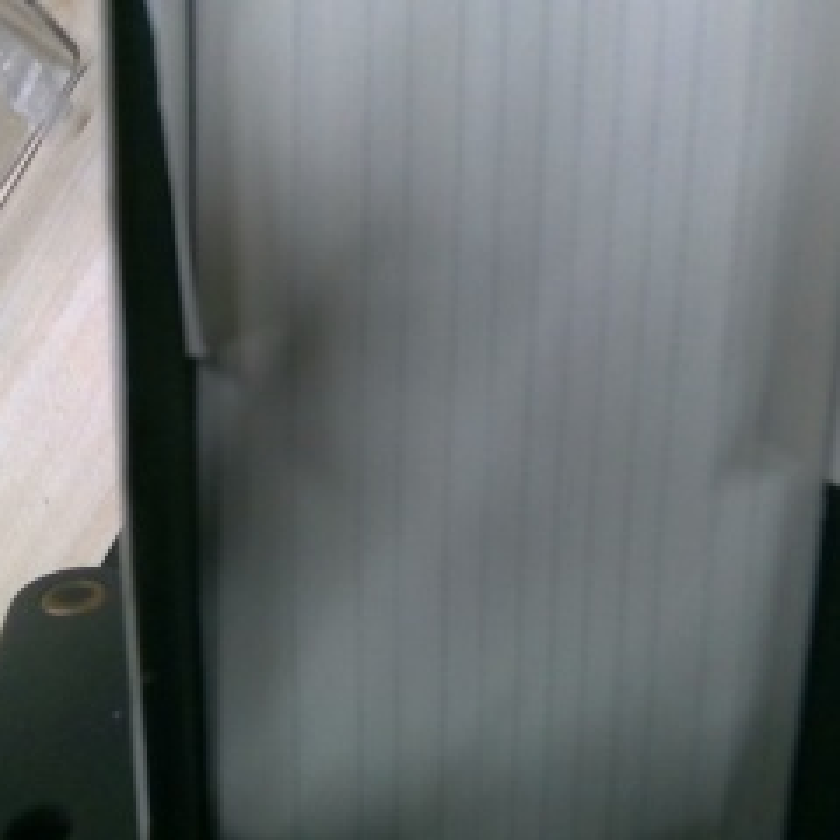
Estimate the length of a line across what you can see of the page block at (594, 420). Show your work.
Actual size ≈ 4.6 cm
Edges: (204, 420), (827, 420)
Size in the image = 827 - 204 = 623 px
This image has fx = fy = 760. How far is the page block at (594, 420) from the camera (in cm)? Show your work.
Distance = focal length · actual size / size in the image = 760 · 4.6 / 623 = 5.6 cm
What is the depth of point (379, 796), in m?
0.060
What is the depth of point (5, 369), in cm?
24.5
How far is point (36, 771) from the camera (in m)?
0.059
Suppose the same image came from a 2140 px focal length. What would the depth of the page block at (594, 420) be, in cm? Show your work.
Distance = focal length · actual size / size in the image = 2140 · 4.6 / 623 = 15.8 cm
